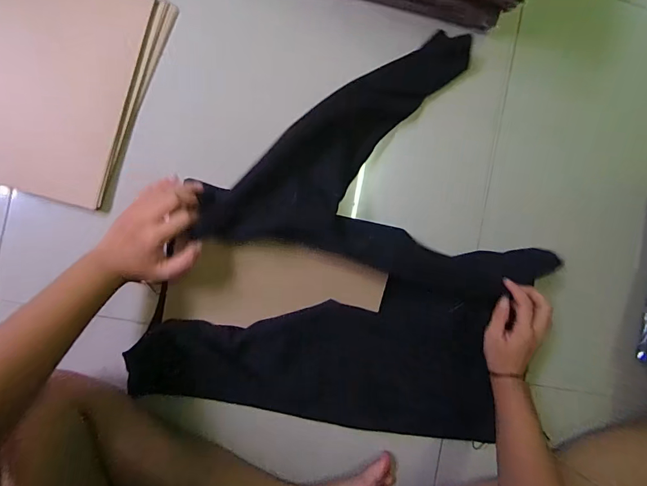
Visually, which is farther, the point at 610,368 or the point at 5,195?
the point at 610,368

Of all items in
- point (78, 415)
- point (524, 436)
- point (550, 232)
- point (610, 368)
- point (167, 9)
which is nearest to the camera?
point (78, 415)

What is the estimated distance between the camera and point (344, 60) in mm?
540

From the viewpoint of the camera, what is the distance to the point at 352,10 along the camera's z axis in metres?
0.530

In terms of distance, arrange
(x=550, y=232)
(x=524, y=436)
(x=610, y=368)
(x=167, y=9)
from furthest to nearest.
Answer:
1. (x=550, y=232)
2. (x=610, y=368)
3. (x=167, y=9)
4. (x=524, y=436)

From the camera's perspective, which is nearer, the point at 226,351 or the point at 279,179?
the point at 279,179

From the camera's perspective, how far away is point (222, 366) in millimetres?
467

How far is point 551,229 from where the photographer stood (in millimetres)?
684

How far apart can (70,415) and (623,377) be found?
0.729 meters

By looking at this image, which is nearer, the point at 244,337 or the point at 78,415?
the point at 78,415

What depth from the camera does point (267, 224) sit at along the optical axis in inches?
17.36

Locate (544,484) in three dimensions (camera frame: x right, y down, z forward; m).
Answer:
(0.228, 0.249, 0.399)

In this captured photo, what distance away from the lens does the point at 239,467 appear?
0.461m

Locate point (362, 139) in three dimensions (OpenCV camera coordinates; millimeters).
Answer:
(50, -132, 493)

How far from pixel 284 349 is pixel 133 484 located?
0.200 m

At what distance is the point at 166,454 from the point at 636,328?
68.2 centimetres

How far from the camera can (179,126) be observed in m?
0.496

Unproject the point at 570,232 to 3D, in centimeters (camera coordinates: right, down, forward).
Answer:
(42.8, -1.9, 67.0)

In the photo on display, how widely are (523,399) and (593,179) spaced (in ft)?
1.402

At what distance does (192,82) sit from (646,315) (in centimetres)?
73.6

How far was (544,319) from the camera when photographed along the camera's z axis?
0.478m

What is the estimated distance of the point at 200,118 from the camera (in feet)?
1.653

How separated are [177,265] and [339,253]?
0.624ft
